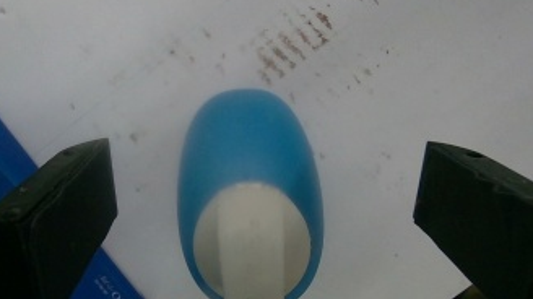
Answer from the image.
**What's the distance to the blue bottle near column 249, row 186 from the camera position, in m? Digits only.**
0.104

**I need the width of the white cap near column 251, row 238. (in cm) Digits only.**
3.2

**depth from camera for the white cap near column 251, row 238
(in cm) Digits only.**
9.1

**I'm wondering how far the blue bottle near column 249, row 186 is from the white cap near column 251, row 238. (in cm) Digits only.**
1.7

